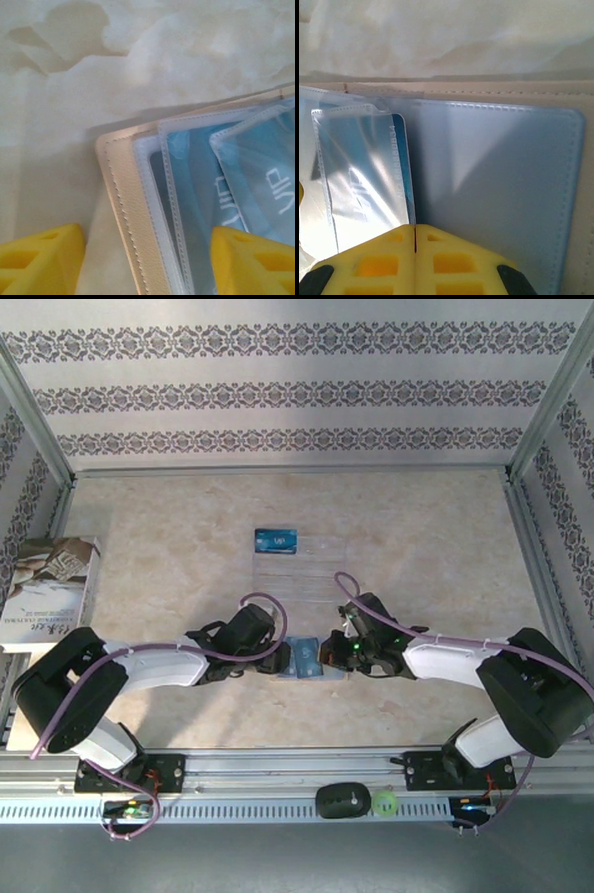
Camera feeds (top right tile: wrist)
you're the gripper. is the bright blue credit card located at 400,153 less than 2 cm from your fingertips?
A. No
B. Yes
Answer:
A
